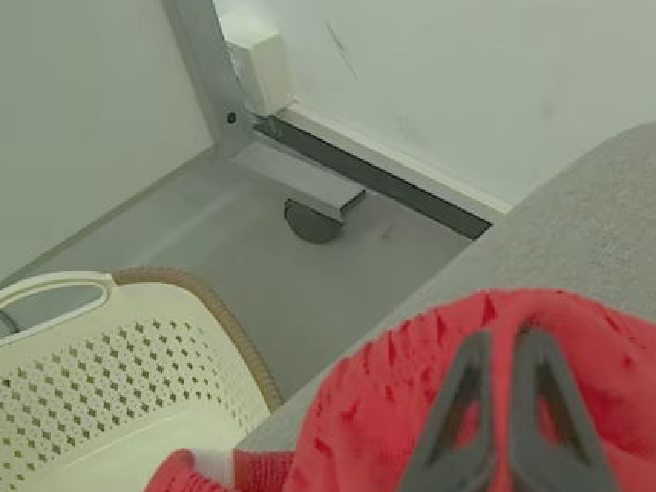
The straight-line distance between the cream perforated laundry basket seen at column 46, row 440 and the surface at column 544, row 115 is 47cm.
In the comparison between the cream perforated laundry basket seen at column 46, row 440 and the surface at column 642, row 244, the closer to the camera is the surface at column 642, row 244.
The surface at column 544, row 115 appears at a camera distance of 62cm.
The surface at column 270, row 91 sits 87cm from the camera.
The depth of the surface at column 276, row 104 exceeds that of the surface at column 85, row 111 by 12cm.
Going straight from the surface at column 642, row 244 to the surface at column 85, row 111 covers 60cm.
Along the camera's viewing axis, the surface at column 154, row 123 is 82cm out.
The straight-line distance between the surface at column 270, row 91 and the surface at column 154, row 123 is 13cm.
